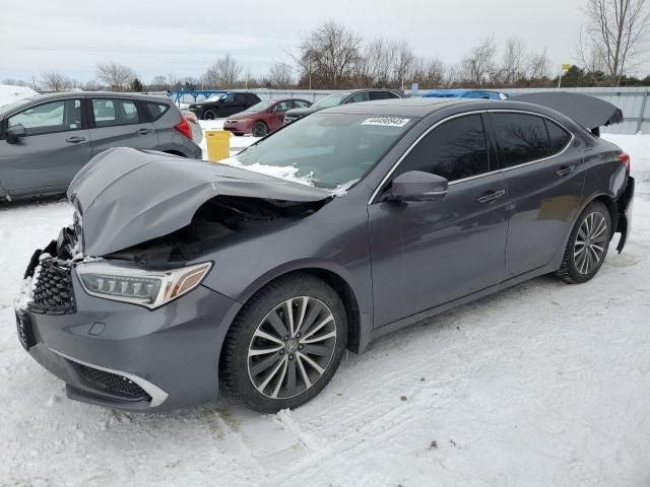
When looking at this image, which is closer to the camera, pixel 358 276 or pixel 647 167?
pixel 358 276

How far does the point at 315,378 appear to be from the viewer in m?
2.69

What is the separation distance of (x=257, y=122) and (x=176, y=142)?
10.9 m

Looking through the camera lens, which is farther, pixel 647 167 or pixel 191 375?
pixel 647 167

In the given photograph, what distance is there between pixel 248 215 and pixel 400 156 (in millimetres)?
994

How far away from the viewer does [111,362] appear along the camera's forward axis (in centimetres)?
215

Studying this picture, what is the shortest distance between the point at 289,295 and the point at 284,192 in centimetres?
52

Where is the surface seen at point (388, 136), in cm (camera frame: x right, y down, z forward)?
(40, -67, 313)

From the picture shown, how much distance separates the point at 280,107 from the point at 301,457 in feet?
59.2

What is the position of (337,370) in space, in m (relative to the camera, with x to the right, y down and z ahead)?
(0.08, 0.77, 3.04)

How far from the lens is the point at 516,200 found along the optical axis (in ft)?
11.5

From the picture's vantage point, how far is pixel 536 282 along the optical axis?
14.5 feet

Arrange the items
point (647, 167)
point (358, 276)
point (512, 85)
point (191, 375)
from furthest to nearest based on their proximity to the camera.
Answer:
point (512, 85)
point (647, 167)
point (358, 276)
point (191, 375)

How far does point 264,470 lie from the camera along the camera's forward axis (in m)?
2.23

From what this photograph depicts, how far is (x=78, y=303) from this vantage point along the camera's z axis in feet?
7.38

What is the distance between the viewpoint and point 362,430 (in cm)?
249

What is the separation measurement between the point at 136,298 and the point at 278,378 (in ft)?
2.69

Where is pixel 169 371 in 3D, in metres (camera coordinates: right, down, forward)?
(-0.68, 0.56, 2.20)

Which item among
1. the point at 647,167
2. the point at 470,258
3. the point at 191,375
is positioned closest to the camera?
the point at 191,375

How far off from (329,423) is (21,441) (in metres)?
1.47

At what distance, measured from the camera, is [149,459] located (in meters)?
2.30

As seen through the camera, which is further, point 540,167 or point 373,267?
point 540,167

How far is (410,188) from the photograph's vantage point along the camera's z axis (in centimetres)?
275
